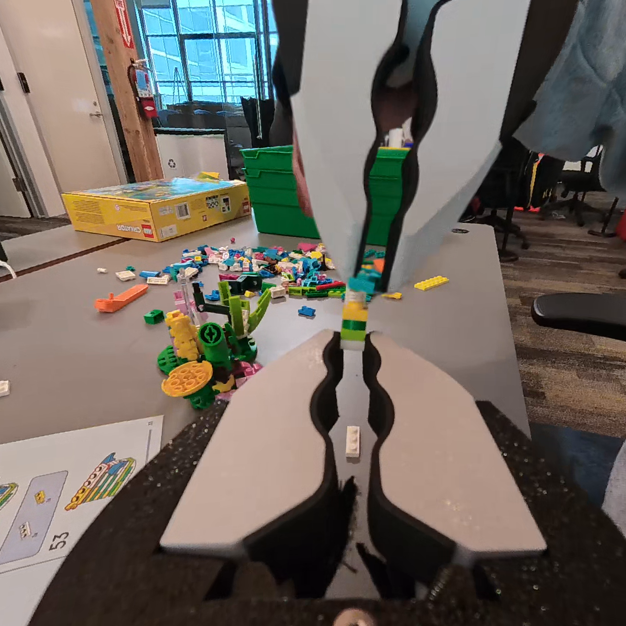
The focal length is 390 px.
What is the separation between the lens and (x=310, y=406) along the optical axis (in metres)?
0.091

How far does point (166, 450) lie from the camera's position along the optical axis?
0.081 metres

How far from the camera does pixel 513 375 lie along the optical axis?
291mm

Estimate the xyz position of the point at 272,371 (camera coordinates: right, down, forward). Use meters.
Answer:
(-0.010, 0.017, 0.106)

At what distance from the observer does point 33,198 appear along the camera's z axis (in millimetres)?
4269

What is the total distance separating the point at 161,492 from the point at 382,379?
57 mm

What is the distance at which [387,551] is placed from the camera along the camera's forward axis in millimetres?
68

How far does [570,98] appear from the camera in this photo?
0.791ft

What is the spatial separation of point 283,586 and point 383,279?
0.134m

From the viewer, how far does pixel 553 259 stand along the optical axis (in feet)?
9.736

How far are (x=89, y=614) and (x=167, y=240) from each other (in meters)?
0.684

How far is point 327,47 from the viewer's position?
12.1 centimetres

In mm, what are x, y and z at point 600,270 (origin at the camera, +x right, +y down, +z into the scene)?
(2113, -296, 2700)

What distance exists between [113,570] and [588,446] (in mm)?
457

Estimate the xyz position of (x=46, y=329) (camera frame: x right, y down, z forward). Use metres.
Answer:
(-0.246, 0.021, 0.391)

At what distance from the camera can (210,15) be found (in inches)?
222.08
